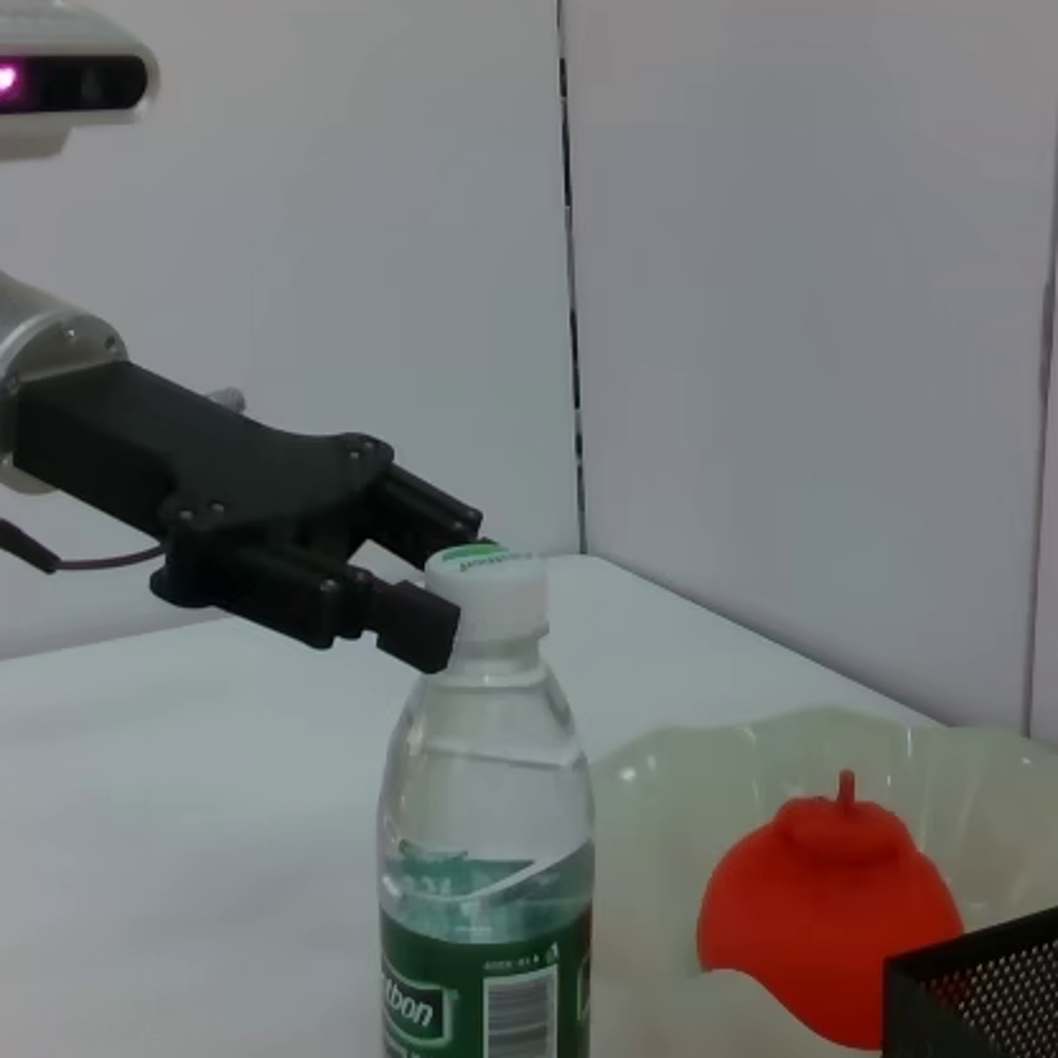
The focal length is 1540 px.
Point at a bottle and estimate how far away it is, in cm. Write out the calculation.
Location: (484, 802)
Edges: (380, 863), (593, 863)
Size in the image = 593 - 380 = 213 px
True size ≈ 5.7 cm
Depth = focal length * true size / size in the image = 1540 * 5.7 / 213 = 41.2 cm
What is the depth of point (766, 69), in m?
0.78
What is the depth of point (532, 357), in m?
0.99
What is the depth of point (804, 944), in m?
0.48
